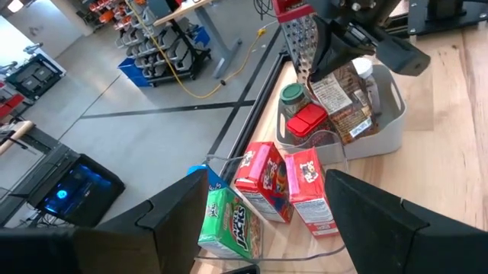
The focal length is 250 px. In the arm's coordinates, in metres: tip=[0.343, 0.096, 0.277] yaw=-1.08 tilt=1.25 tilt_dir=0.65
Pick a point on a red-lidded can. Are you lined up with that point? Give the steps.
Red-lidded can: pixel (308, 120)
Going straight down, the gripper lands: below the image
Offset right in the image ≈ 0.013 m
Offset up in the image ≈ 0.258 m
Image right, in the arm's axes = (cos(yaw), sin(yaw)) = (cos(-1.08), sin(-1.08)) = (0.471, -0.882)
Image up, in the arm's axes = (-sin(yaw), cos(yaw)) = (0.882, 0.471)
Move = offset right × image right + offset up × image up = 0.013 × (0.471, -0.882) + 0.258 × (0.882, 0.471) = (0.234, 0.110) m
Goal = tip + move = (0.343, 0.096) + (0.234, 0.110) = (0.577, 0.206) m
Length of the move = √(0.234² + 0.110²) = 0.259 m
Lined up (within 0.02 m)? 0.259 ≥ 0.02, so no
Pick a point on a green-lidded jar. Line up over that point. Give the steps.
Green-lidded jar: pixel (292, 97)
Going straight down, the gripper lands: below the image
Offset right in the image ≈ 0.002 m
Offset up in the image ≈ 0.301 m
Image right, in the arm's axes = (cos(yaw), sin(yaw)) = (cos(-1.08), sin(-1.08)) = (0.471, -0.882)
Image up, in the arm's axes = (-sin(yaw), cos(yaw)) = (0.882, 0.471)
Move = offset right × image right + offset up × image up = 0.002 × (0.471, -0.882) + 0.301 × (0.882, 0.471) = (0.266, 0.140) m
Goal = tip + move = (0.343, 0.096) + (0.266, 0.140) = (0.609, 0.236) m
Length of the move = √(0.266² + 0.140²) = 0.301 m
Already lined up (within 0.02 m)? 0.301 ≥ 0.02, so no
